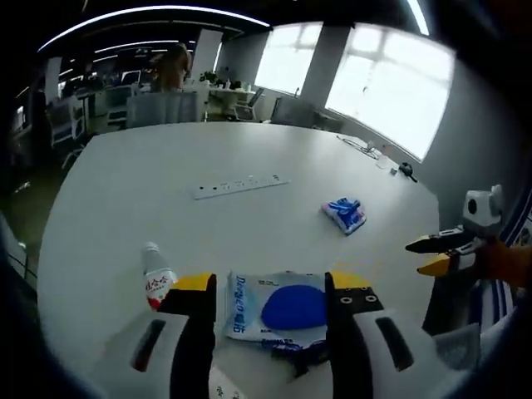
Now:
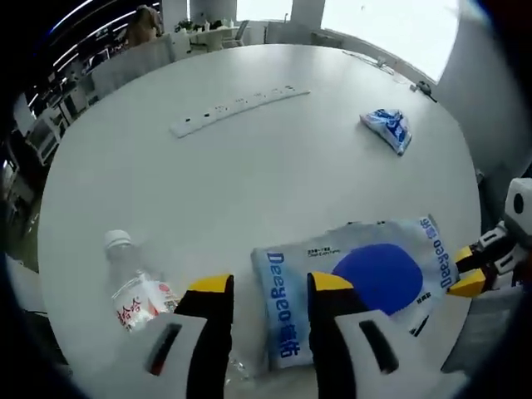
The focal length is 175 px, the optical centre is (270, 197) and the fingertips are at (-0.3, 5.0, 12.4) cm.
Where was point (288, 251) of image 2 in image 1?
[248, 278]
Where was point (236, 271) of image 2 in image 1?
[218, 274]
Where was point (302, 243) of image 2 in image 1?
[256, 276]
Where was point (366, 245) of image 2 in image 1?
[295, 284]
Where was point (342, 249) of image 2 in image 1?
[280, 284]
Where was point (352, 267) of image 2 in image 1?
[281, 295]
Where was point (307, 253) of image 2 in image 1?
[259, 282]
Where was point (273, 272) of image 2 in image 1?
[237, 285]
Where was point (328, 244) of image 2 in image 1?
[272, 280]
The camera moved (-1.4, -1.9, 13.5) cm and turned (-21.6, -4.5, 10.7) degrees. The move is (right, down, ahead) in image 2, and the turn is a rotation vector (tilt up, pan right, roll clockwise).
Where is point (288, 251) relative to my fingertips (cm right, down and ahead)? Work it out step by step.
In image 1: (248, 278)
Lens distortion: too large to triangulate
Depth ≈ 14.4 cm
Right of the camera ≈ 1.5 cm
Down from the camera ≈ 4.6 cm
Offset = (right, down, depth) − fingertips = (1.5, 4.6, 14.4) − (-0.3, 5.0, 12.4) = (1.8, -0.4, 2.0) cm
Between the fingers? no
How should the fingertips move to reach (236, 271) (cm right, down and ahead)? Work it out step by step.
In image 1: (218, 274)
Lens distortion: too large to triangulate
Depth ≈ 14.5 cm
Right of the camera ≈ -3.1 cm
Down from the camera ≈ 6.6 cm
Offset = (right, down, depth) − fingertips = (-3.1, 6.6, 14.5) − (-0.3, 5.0, 12.4) = (-2.8, 1.6, 2.1) cm
Between the fingers? no
